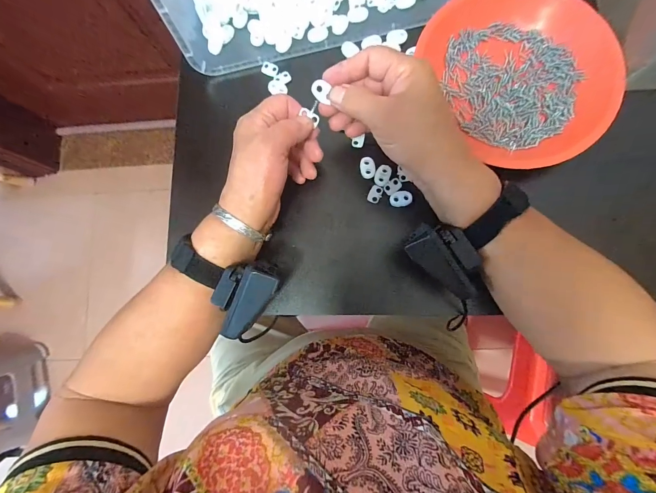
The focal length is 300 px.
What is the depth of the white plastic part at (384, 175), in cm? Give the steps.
Edges: (387, 165), (378, 186)
Actual size ≈ 2.3 cm
Apparent size = √((387 - 378)² + (186 - 165)²) = 23 px
Depth = focal length · actual size / apparent size = 300 · 2.3 / 23 = 30.0 cm
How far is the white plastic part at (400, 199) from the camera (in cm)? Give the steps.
Edges: (389, 198), (412, 198)
Actual size ≈ 2.4 cm
Apparent size = 412 - 389 = 23 px
Depth = focal length · actual size / apparent size = 300 · 2.4 / 23 = 31.3 cm
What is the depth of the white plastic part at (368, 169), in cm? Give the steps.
Edges: (367, 156), (367, 179)
Actual size ≈ 2.4 cm
Apparent size = 179 - 156 = 23 px
Depth = focal length · actual size / apparent size = 300 · 2.4 / 23 = 31.3 cm
